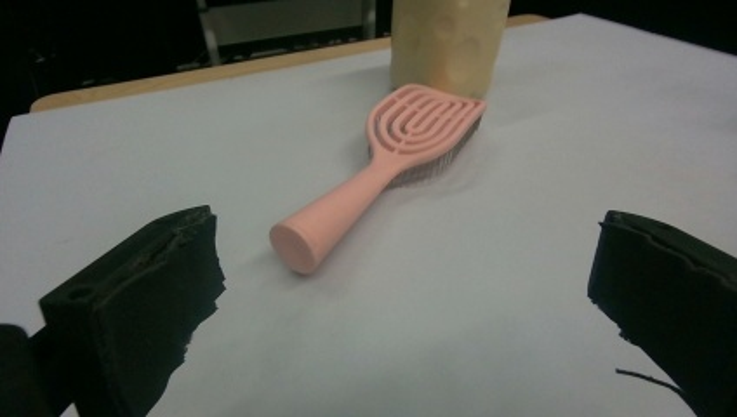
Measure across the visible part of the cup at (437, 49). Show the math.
Physical size ≈ 9.8 cm
Endpoints: (391, 49), (497, 49)
Size in the image = 497 − 391 = 106 px
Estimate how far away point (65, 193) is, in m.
0.264
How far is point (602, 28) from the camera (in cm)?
58.0
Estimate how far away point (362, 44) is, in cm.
57.0
